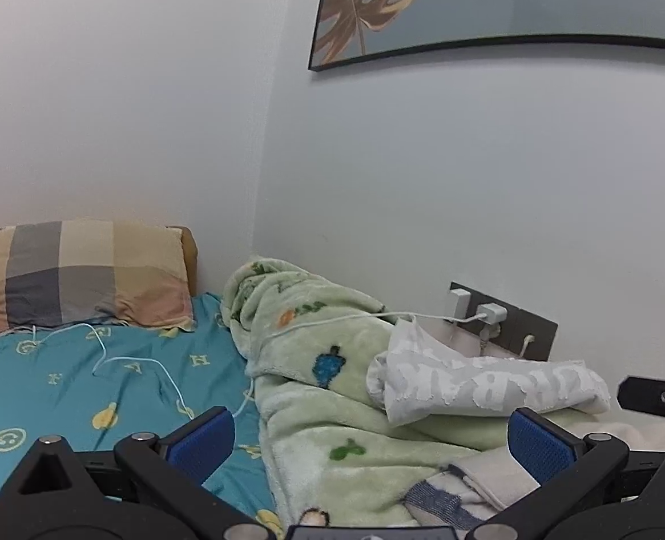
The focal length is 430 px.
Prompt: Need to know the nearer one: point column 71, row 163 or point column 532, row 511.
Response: Point column 532, row 511

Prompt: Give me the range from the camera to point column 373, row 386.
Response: 0.58 meters

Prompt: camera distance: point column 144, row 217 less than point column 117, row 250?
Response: No

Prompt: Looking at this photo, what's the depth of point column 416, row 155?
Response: 0.98 meters

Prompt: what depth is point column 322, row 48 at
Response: 1.25 meters

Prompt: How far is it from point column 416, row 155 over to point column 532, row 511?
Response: 0.98 meters

